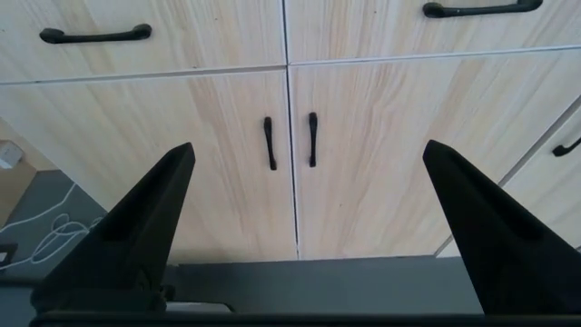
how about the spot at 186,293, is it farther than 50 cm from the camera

Yes.

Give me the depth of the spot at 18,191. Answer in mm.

About 1289 mm.

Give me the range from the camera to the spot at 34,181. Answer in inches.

About 51.1 in.

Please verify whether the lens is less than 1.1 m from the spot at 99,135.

Yes.

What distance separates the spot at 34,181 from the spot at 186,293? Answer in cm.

About 90.1 cm.

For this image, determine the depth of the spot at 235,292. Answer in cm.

About 100.5 cm.

